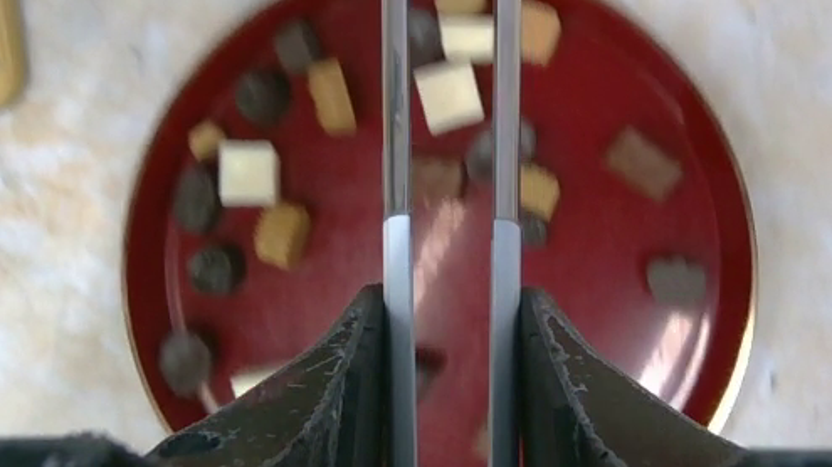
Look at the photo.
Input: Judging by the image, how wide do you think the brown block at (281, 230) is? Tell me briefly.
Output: The real width of the brown block at (281, 230) is roughly 2.5 cm.
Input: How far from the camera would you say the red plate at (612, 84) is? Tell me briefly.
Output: The range from the camera to the red plate at (612, 84) is 35.9 cm.
